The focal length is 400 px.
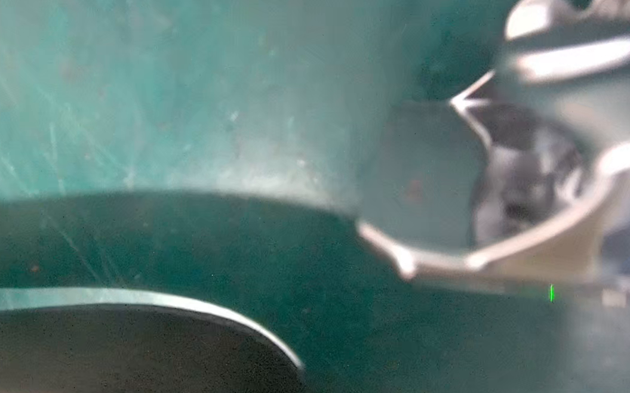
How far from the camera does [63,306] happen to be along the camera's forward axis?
0.108 meters

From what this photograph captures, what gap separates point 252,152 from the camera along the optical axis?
8.0 centimetres

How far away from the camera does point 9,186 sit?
0.099 metres

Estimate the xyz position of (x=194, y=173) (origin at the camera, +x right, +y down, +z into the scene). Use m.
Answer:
(-0.026, -0.005, 0.085)

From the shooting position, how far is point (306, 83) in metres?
0.073

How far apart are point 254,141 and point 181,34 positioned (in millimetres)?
23

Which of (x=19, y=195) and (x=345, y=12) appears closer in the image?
(x=345, y=12)

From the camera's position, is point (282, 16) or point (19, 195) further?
point (19, 195)

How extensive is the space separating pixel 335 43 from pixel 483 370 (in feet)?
0.221

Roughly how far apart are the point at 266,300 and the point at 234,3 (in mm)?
58

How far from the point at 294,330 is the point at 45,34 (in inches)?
3.16

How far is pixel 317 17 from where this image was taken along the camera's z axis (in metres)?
0.068

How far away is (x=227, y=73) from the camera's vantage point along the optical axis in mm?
75

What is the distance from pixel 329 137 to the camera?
0.075 metres

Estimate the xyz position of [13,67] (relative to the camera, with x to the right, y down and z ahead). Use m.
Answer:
(-0.067, -0.027, 0.086)

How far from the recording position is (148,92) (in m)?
0.081

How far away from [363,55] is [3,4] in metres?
0.077

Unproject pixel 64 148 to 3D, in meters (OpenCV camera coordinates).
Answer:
(-0.058, -0.011, 0.091)

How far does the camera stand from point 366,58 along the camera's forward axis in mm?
69
